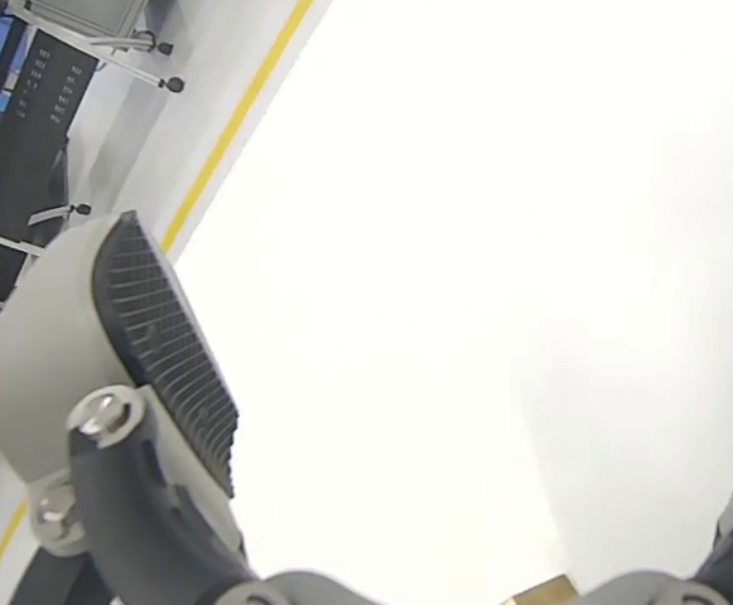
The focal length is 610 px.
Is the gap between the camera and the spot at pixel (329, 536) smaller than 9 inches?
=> No
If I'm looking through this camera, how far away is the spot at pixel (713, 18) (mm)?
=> The camera is 189 millimeters from the spot at pixel (713, 18).
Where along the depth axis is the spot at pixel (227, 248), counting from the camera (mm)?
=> Looks like 446 millimeters.
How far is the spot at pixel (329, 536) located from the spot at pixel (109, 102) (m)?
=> Looks like 3.680 meters.
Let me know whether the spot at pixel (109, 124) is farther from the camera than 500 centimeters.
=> No
